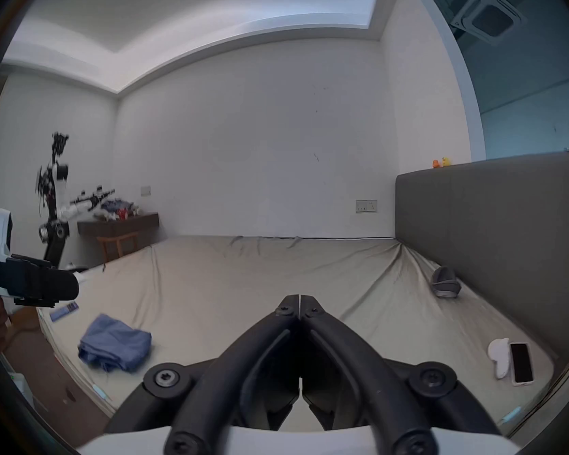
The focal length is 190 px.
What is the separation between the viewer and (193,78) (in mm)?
1443

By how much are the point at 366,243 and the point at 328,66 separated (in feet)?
4.911

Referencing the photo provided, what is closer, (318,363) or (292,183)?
(318,363)

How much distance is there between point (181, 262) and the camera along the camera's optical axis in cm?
105.1

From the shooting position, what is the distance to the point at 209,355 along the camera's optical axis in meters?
0.400

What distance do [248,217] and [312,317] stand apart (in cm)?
155.6

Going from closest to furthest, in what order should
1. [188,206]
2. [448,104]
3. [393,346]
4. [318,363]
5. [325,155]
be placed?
[318,363] < [393,346] < [448,104] < [325,155] < [188,206]

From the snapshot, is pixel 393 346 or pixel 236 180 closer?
pixel 393 346

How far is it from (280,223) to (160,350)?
1268mm

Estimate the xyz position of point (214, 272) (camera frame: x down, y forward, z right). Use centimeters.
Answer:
(22.8, 91.7, -35.0)

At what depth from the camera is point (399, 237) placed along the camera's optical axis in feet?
4.272

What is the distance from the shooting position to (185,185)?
5.419 ft

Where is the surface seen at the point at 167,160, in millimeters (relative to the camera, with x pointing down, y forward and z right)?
(-643, 1641, -1183)

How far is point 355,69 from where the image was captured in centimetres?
118.5

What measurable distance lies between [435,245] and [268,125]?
144.8 cm

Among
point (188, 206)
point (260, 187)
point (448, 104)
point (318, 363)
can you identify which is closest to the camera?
point (318, 363)

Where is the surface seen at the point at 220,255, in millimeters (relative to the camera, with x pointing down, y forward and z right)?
(177, 1181, -409)

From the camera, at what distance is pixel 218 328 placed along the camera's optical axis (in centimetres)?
51.4

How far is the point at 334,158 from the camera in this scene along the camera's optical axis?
1390 mm

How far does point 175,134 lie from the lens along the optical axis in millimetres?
1578

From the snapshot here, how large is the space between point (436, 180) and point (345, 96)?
1013 mm

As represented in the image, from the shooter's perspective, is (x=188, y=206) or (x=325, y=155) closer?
(x=325, y=155)

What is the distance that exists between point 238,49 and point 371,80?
51.55 inches
